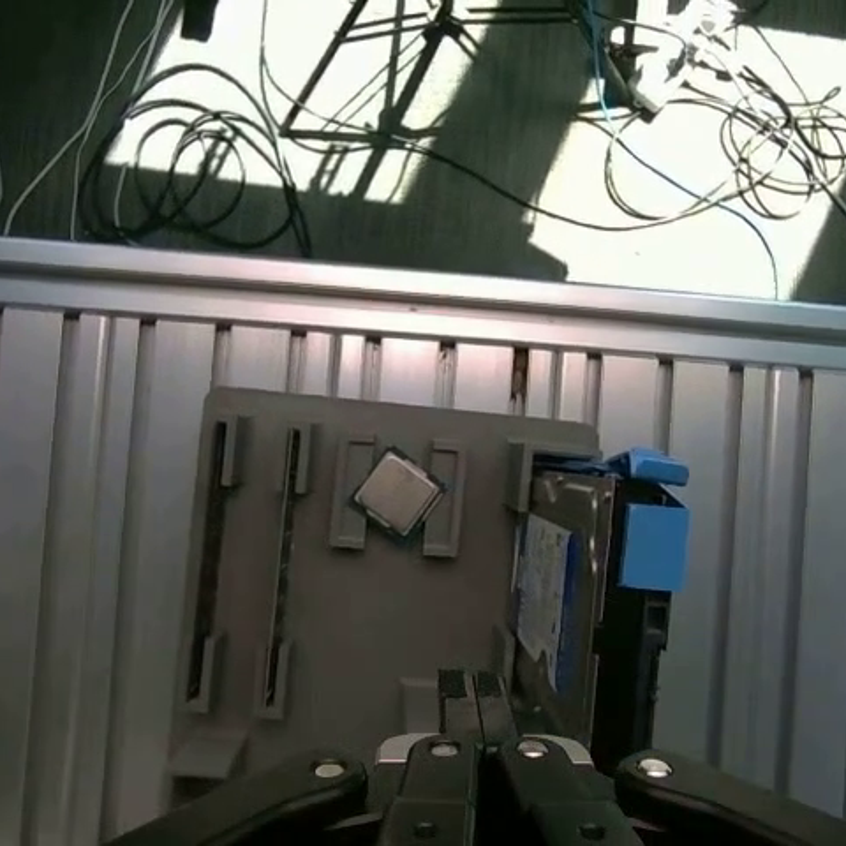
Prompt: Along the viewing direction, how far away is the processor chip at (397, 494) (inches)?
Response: 13.9in

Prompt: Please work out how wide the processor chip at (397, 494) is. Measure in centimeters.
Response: 3.6cm

